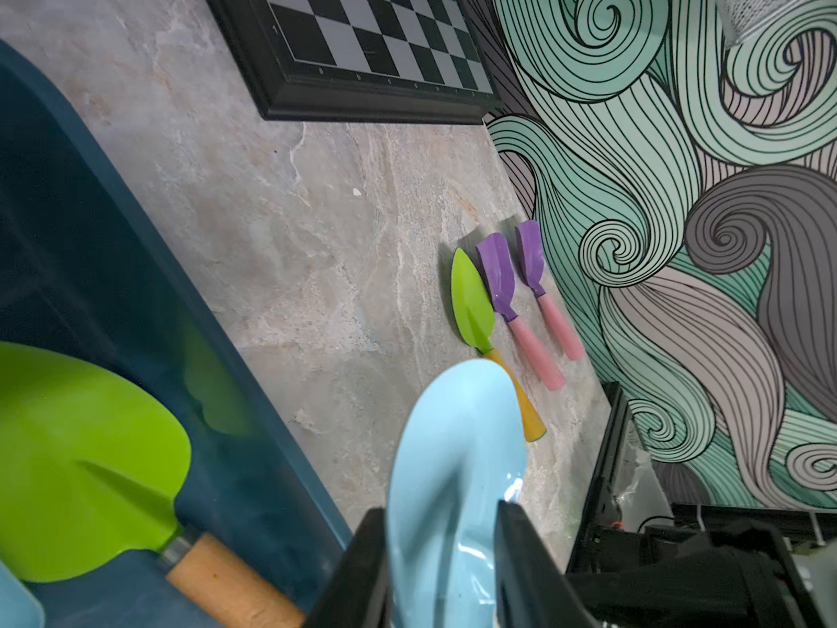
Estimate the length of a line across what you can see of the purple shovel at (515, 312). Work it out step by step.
Actual span ≈ 19.6 cm
Edges: (484, 239), (549, 389)
Span in pixels = √((549 - 484)² + (389 - 239)²) = 163 px
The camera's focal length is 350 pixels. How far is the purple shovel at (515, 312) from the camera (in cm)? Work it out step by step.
Distance = focal length × actual span / span in pixels = 350 × 19.6 / 163 = 42.1 cm
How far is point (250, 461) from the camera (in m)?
0.182
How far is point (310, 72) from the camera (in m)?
0.267
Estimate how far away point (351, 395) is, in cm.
26.4
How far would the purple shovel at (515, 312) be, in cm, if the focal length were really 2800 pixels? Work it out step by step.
Distance = focal length × actual span / span in pixels = 2800 × 19.6 / 163 = 336.7 cm
